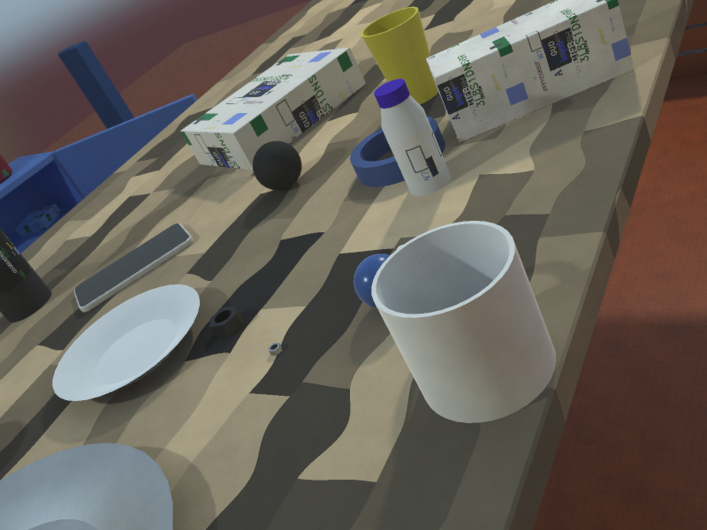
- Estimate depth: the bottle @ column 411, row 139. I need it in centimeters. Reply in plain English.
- The bottle @ column 411, row 139 has a depth from the camera of 66.3 centimeters.
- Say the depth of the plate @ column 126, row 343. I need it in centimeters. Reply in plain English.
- The plate @ column 126, row 343 lies at roughly 70.0 centimeters from the camera.
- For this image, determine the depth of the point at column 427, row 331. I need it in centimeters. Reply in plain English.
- The depth of the point at column 427, row 331 is 40.2 centimeters.
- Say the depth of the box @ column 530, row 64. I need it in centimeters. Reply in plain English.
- In this image, the depth of the box @ column 530, row 64 is roughly 71.4 centimeters.
